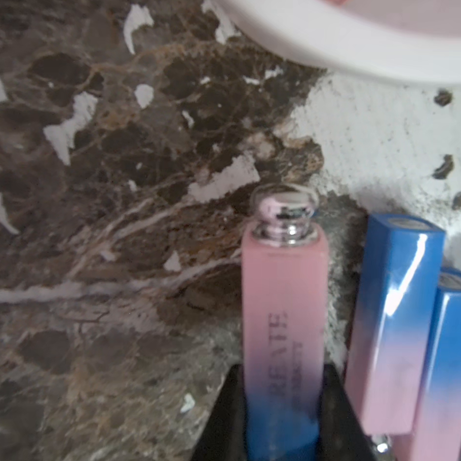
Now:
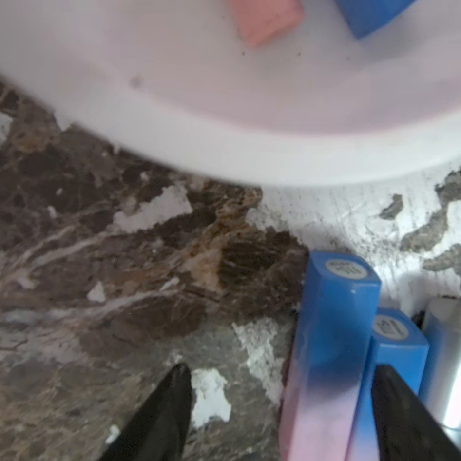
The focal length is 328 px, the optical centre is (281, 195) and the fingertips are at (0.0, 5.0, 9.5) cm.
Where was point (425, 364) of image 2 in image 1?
out of view
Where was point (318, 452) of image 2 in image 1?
[391, 402]
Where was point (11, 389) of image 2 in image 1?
[94, 360]
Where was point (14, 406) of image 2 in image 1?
[96, 378]
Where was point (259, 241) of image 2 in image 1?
[321, 206]
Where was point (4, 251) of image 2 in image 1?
[89, 225]
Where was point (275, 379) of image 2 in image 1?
[338, 341]
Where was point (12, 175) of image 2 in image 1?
[97, 152]
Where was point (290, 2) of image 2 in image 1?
out of view
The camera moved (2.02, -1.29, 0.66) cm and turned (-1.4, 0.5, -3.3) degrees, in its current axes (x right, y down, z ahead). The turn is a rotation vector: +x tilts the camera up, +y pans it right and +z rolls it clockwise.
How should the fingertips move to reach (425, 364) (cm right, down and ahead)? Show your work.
Match in image 1: out of view, so can't triangulate
Depth by eye ≈ 10.8 cm
Right of the camera ≈ 4.7 cm
Down from the camera ≈ 5.2 cm
Offset = (right, down, depth) - fingertips = (4.7, 5.2, 10.8) - (0.0, 5.0, 9.5) = (4.7, 0.2, 1.3) cm
Is that point where the fingertips would close? maybe
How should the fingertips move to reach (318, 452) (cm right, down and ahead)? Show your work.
Match in image 1: (391, 402)
Lens distortion: small
With the camera's turn undone = (391, 402) rotated by (1.4, -0.5, 3.3) degrees = (375, 396)
Disparity in x = 375 - 318 = 57 px
Pixels from centre = 375 - 281 = 94 px
Depth = (focal length · move right - pixels from centre · move ahead) / disparity = (328 · 2.02 - 94 · 0.66) / 57 = (662.56 - 62.04) / 57 = 600.52 / 57 = 10.5 cm
Right of the camera ≈ 1.2 cm
Down from the camera ≈ 7.7 cm
Offset = (right, down, depth) - fingertips = (1.2, 7.7, 10.5) - (0.0, 5.0, 9.5) = (1.2, 2.7, 1.0) cm
Is that point where the fingertips would close? no
